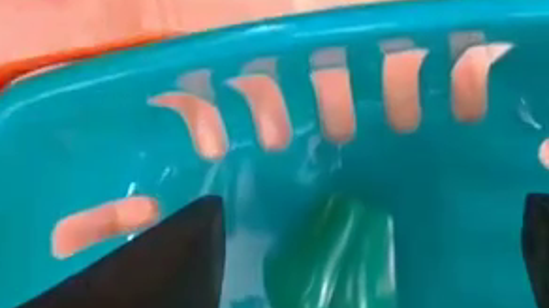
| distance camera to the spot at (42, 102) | 16.2 centimetres |
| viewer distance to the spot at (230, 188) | 25.3 centimetres |
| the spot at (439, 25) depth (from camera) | 14.1 centimetres |
